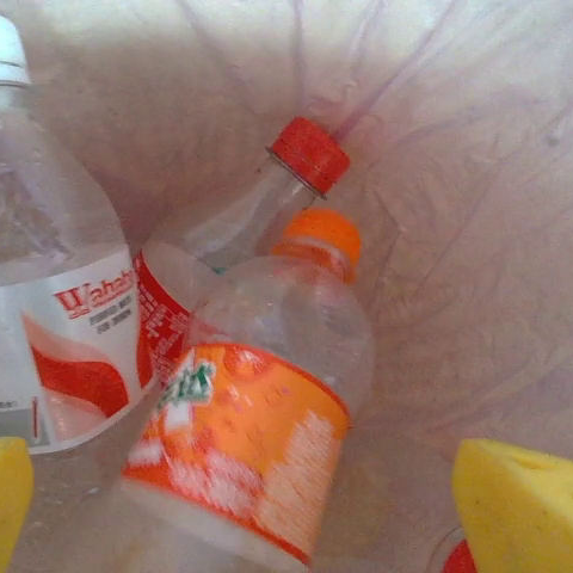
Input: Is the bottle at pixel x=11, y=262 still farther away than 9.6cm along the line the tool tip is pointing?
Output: no
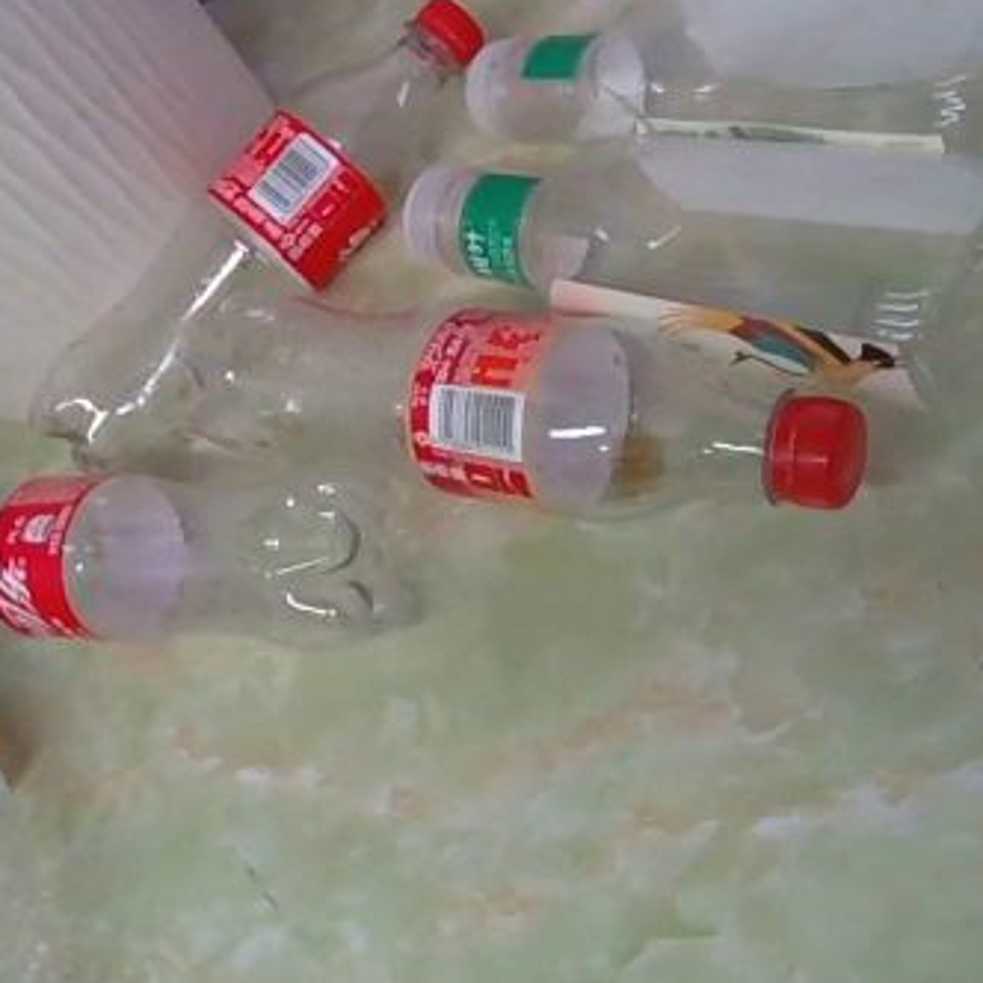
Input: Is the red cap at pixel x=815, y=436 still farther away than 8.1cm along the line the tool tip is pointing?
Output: yes
